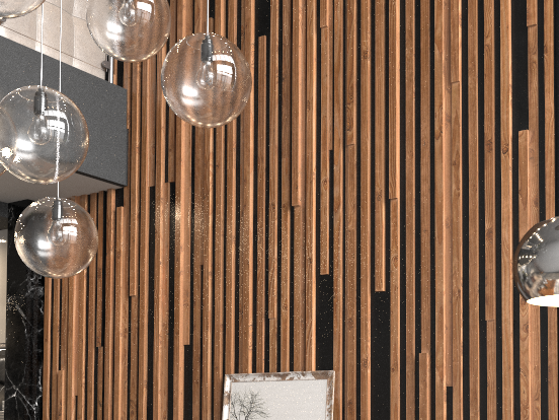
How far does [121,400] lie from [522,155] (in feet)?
9.23

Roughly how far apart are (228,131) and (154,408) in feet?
5.43

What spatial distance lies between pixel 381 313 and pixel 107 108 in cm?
226

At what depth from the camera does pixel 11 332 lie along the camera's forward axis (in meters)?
5.91

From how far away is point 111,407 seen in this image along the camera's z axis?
17.8 feet

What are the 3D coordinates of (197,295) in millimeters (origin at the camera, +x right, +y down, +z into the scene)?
(-472, 492, 5162)

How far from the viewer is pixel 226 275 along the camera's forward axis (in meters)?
5.04

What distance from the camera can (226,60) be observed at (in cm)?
238

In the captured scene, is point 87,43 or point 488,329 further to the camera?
point 87,43

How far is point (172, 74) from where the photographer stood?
239 cm

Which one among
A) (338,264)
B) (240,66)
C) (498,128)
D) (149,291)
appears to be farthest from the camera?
(149,291)

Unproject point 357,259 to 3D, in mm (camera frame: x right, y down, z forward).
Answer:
(402, 249, 4574)

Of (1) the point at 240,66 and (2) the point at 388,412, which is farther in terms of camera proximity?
(2) the point at 388,412

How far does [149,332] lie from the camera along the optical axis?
5359 millimetres

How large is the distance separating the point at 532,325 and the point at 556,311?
127 mm

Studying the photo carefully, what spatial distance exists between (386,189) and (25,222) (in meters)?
2.31

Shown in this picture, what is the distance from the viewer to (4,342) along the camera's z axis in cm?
626

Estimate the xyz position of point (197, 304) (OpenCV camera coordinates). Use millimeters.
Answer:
(-472, 544, 5149)

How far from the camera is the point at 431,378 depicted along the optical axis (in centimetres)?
418

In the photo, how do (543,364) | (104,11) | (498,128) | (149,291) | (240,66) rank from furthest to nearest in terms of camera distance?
(149,291)
(498,128)
(543,364)
(104,11)
(240,66)

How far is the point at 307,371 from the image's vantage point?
15.0 ft

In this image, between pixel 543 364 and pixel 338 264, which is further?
pixel 338 264

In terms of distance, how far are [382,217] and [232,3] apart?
1675mm
